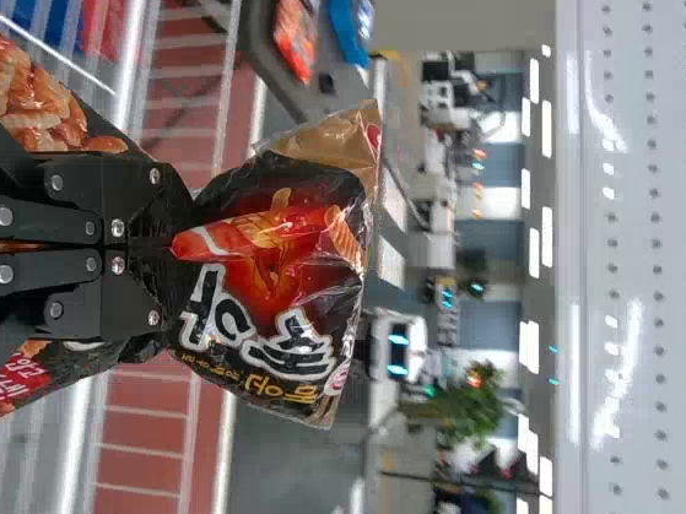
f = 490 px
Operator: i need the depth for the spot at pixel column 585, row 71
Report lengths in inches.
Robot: 12.2 in
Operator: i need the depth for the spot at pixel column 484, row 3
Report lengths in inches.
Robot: 74.4 in
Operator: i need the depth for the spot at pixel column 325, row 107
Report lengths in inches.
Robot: 58.7 in
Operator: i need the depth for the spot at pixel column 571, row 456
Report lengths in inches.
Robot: 11.1 in
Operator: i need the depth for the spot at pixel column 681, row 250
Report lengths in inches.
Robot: 11.1 in
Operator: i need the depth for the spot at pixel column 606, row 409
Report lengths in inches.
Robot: 11.0 in
